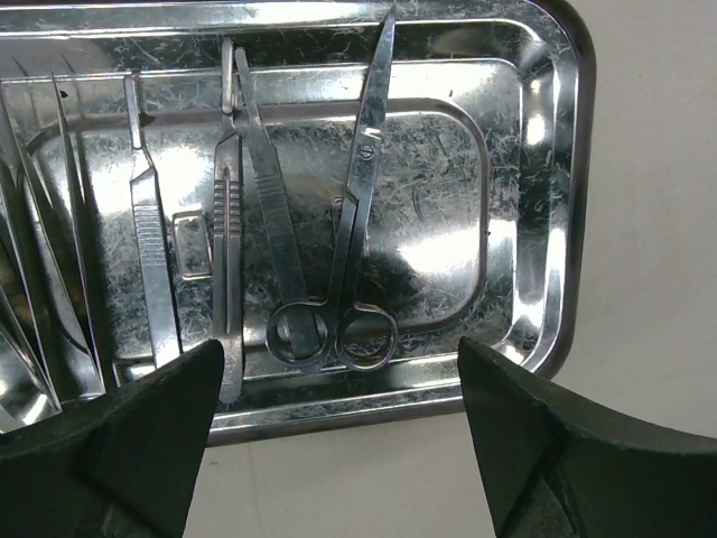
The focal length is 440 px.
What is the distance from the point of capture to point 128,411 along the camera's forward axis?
0.286ft

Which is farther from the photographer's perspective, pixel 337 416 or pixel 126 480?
pixel 337 416

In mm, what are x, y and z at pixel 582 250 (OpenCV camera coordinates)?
(92, -9, 184)

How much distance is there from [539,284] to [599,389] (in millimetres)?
68

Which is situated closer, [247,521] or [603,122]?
[603,122]

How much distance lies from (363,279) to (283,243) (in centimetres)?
3.5

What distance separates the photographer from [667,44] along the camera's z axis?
17.3 centimetres

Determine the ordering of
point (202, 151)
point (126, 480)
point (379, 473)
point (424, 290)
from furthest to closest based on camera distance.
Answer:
1. point (379, 473)
2. point (424, 290)
3. point (202, 151)
4. point (126, 480)

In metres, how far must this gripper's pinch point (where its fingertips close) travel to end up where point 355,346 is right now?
0.04

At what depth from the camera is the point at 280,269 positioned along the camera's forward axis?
172mm

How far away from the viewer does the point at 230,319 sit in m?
0.17

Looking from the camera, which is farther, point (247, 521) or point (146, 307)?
point (247, 521)

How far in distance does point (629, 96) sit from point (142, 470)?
0.688 ft

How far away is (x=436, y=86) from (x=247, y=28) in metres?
0.07

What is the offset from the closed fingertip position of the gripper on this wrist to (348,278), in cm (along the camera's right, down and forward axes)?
(0.1, -2.2, 2.9)

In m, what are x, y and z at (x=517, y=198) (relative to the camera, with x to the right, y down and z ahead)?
(0.062, -0.030, 0.179)

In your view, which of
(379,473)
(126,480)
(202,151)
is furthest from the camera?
(379,473)

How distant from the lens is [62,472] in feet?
0.22

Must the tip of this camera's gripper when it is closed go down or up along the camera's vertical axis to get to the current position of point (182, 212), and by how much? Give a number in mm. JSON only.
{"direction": "up", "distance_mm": 47}

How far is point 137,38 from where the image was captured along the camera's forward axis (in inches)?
5.70

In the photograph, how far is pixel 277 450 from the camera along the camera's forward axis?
7.66 inches

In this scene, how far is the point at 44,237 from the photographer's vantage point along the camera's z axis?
156mm

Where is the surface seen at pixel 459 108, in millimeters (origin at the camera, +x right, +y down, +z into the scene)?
(36, -63, 166)

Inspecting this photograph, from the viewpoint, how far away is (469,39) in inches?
6.29

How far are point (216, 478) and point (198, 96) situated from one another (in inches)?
6.28

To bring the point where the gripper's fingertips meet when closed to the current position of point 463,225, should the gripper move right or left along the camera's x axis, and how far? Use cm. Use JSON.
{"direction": "right", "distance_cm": 4.8}
